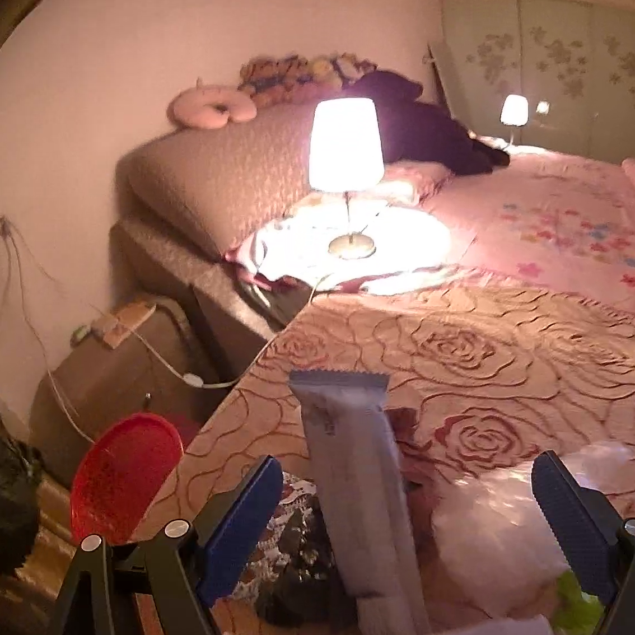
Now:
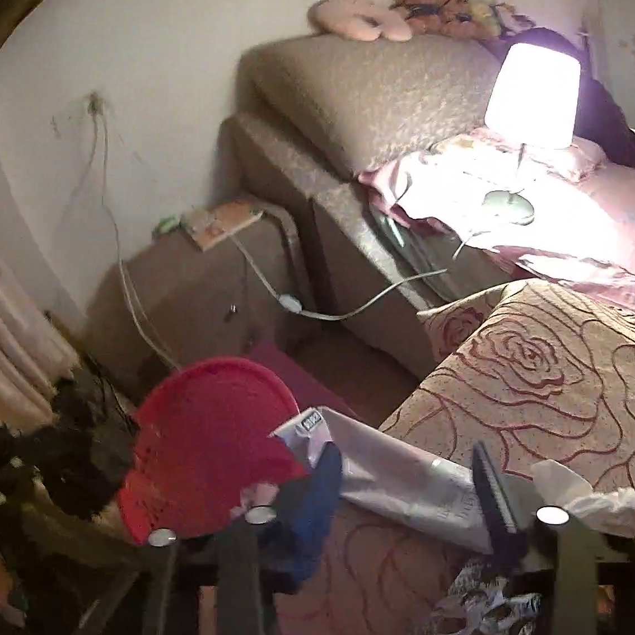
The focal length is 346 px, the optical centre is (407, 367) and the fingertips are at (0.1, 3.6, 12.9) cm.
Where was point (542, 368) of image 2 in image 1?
[311, 354]
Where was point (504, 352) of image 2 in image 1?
[283, 350]
